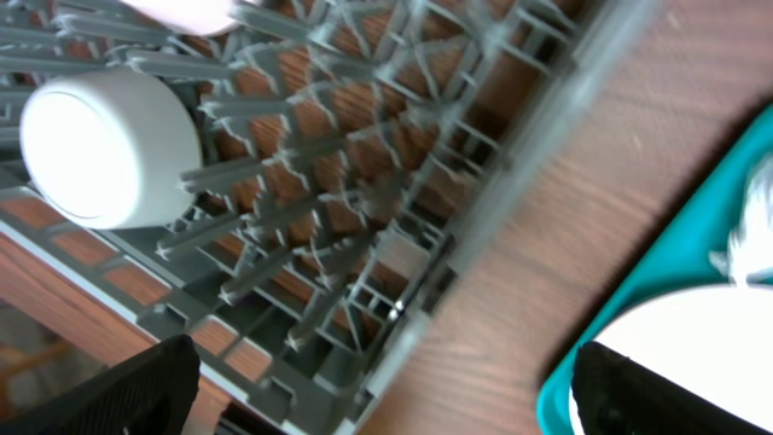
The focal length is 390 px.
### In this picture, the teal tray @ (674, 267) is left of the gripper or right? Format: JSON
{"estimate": "right"}

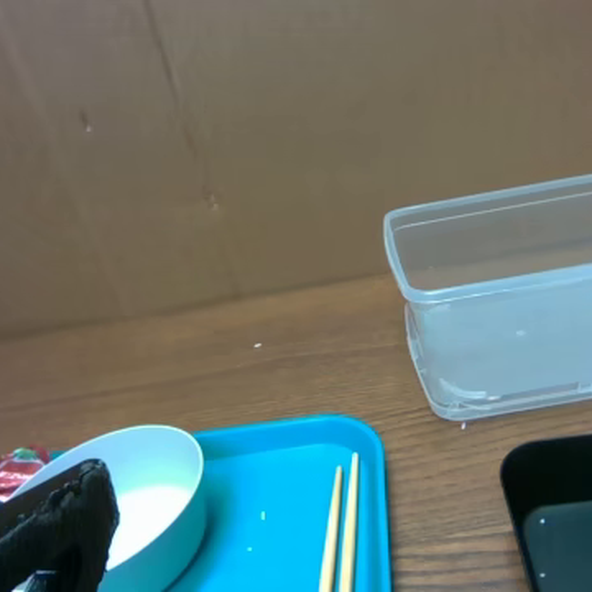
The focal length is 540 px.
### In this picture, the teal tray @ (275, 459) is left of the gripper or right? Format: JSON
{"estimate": "left"}

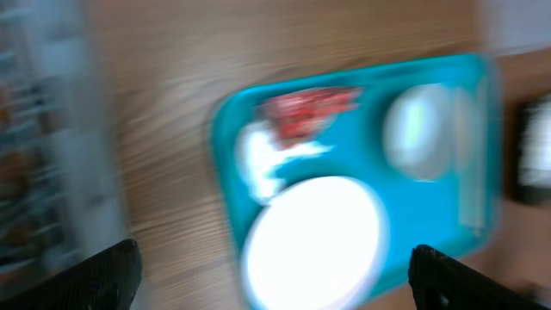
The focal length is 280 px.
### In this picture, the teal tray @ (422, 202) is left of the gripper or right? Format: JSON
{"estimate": "right"}

